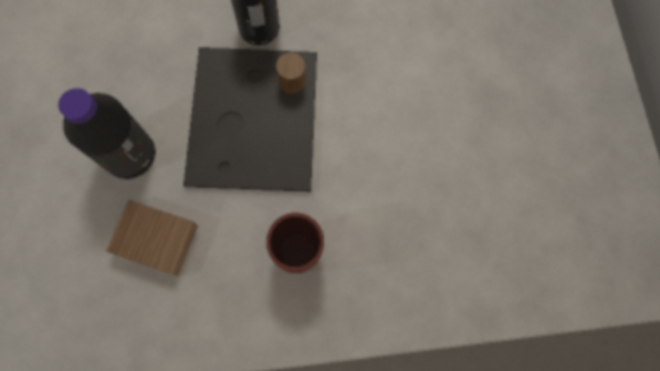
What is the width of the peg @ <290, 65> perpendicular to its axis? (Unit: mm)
33 millimeters

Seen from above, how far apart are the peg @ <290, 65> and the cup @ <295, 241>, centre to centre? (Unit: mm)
205 millimeters

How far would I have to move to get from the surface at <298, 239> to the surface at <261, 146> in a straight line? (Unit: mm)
116 millimeters

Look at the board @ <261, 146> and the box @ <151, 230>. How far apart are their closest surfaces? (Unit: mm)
36 millimeters

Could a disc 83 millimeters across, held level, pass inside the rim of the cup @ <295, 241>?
No

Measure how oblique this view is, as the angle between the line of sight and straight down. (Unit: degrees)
13 degrees

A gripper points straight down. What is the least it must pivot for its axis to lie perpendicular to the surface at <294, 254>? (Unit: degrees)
1 degree

